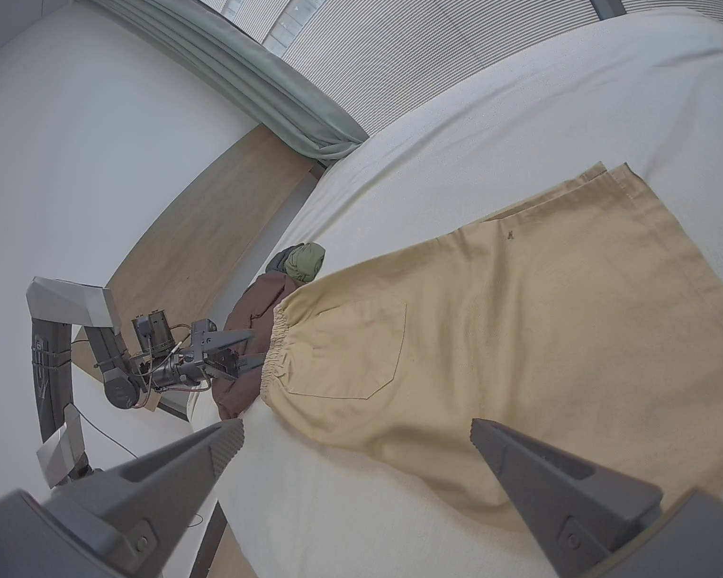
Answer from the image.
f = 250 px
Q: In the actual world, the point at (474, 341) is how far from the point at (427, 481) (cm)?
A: roughly 11.1 cm
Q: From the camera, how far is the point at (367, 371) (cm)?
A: roughly 23.5 cm
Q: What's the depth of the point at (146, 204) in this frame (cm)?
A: roughly 79.1 cm
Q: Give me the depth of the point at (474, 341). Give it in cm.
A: roughly 17.9 cm
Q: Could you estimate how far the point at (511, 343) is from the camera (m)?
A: roughly 0.170 m
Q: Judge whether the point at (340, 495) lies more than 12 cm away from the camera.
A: yes
